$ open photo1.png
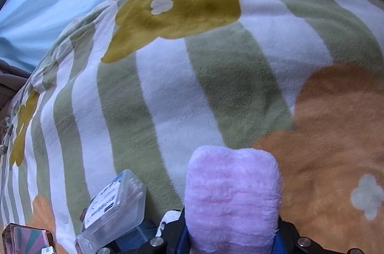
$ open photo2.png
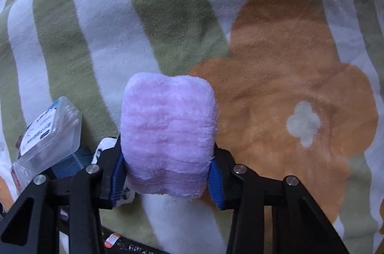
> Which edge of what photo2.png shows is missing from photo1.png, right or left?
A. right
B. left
A
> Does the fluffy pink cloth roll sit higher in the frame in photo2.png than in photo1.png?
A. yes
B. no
A
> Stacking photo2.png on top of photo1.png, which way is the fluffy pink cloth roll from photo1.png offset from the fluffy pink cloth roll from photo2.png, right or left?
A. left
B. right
B
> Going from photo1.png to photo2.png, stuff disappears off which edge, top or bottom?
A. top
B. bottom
A
